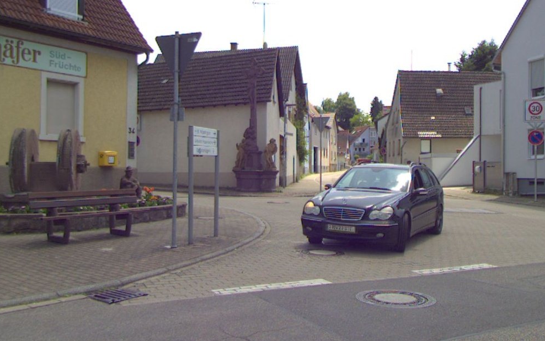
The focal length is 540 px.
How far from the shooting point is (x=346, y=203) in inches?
342

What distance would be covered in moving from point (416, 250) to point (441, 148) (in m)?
29.4

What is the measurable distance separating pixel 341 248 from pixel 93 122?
10402 millimetres

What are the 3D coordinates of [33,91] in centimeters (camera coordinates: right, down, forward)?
(-656, -208, 1491)

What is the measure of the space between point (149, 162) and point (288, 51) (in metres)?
20.8

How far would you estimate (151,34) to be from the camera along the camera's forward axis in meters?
8.47

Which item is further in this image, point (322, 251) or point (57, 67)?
point (57, 67)

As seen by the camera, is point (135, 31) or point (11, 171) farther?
point (135, 31)

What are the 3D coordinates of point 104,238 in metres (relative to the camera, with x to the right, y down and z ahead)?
(-2.72, 1.06, 8.82)

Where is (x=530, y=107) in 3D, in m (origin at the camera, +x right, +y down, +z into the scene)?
(10.68, -2.52, 22.40)

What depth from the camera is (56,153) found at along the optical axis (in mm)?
10745

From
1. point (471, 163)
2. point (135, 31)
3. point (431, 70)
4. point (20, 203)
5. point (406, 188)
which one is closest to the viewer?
point (406, 188)

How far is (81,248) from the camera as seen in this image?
25.7 ft

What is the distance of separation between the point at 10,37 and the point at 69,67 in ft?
5.89

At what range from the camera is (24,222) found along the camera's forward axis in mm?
9571

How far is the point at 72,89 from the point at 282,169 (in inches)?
823

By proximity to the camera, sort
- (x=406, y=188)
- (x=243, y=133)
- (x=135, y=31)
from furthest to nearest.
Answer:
(x=243, y=133) > (x=135, y=31) > (x=406, y=188)

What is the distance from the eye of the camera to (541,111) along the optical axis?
73.0ft

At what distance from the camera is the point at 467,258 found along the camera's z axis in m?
8.31

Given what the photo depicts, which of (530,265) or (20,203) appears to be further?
(20,203)

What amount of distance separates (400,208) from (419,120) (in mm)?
37533

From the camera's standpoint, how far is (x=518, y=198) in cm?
2141

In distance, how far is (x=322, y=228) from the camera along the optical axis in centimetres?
873
